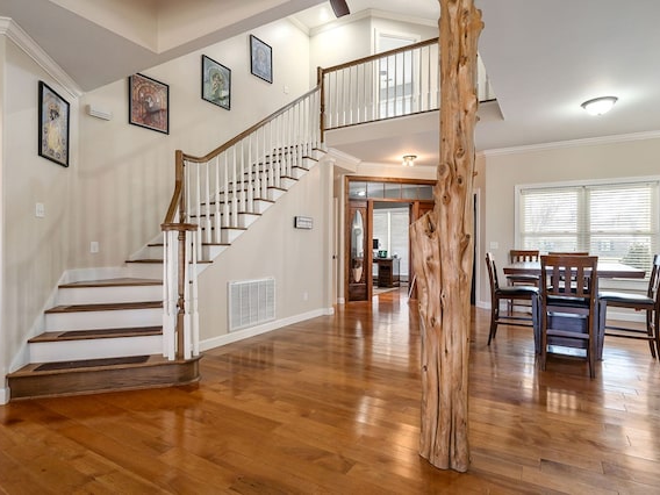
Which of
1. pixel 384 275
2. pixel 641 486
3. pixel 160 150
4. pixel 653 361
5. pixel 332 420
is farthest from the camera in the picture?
pixel 384 275

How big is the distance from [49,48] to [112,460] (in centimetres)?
297

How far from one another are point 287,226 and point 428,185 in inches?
143

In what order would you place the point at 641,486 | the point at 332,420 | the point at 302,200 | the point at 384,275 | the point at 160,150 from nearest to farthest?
the point at 641,486 < the point at 332,420 < the point at 160,150 < the point at 302,200 < the point at 384,275

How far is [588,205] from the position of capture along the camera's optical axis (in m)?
5.45

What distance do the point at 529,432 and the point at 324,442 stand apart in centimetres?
120

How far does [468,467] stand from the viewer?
5.93ft

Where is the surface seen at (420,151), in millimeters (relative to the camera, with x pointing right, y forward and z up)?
(1510, 6131, 1604)

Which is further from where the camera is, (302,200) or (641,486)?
(302,200)

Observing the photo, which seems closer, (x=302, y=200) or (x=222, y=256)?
(x=222, y=256)

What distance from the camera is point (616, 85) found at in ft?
12.0

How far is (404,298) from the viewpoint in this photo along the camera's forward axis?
7.76 meters

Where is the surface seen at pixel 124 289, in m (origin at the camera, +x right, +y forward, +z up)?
(-1.96, 3.57, -0.41)

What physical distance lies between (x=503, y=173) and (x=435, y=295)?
16.6ft

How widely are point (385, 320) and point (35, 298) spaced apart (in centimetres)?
409

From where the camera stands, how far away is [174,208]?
10.6 ft

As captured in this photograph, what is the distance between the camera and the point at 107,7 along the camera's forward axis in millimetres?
2601

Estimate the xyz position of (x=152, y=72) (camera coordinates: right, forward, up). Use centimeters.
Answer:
(-213, 449, 211)

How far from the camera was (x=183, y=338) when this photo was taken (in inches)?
121

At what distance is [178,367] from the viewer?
298 centimetres

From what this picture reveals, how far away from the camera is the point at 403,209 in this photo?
10678 millimetres

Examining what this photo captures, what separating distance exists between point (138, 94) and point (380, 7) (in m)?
4.78

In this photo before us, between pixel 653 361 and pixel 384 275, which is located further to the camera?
pixel 384 275
